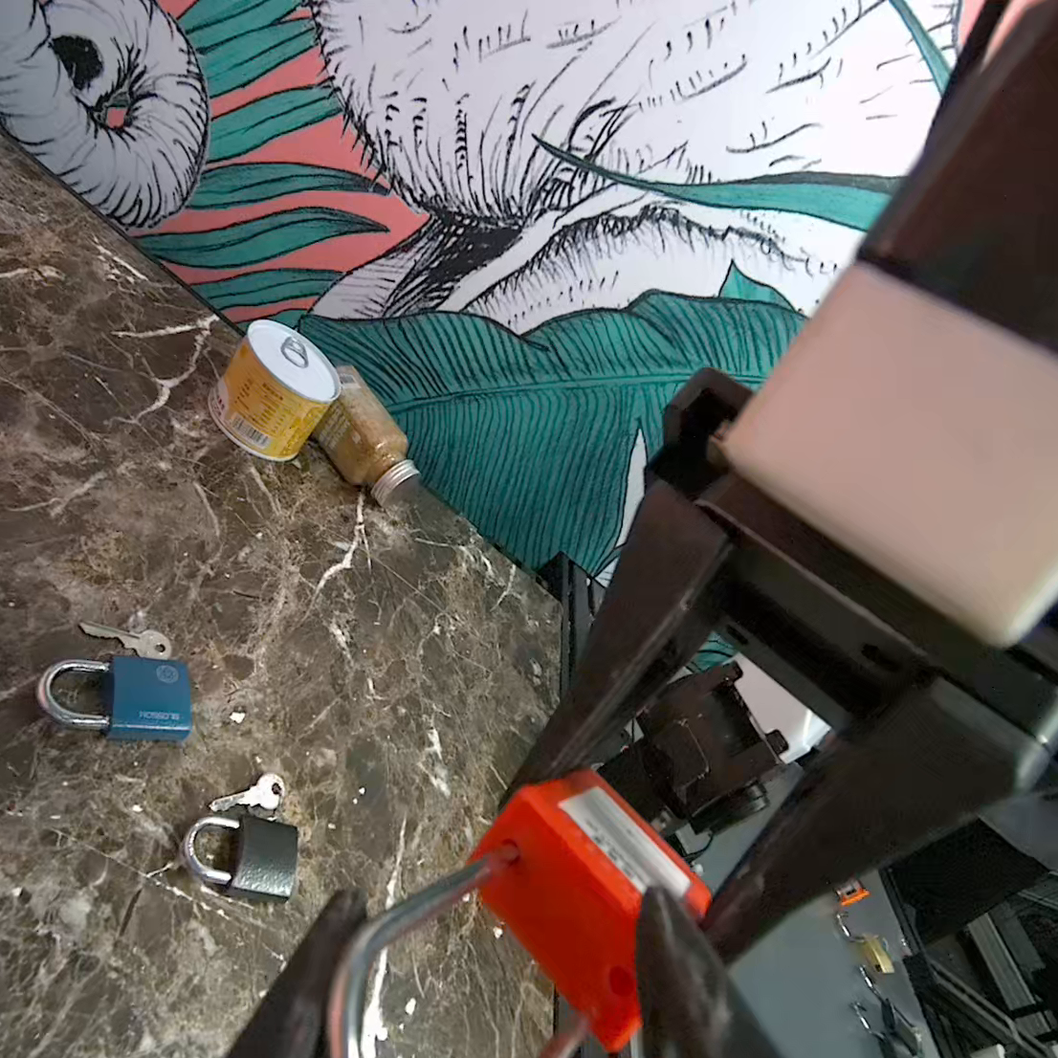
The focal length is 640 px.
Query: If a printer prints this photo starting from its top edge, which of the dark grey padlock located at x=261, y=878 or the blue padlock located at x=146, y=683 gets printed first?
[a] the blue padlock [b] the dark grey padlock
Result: [a] the blue padlock
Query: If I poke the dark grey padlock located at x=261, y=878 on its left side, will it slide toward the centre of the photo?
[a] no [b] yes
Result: [b] yes
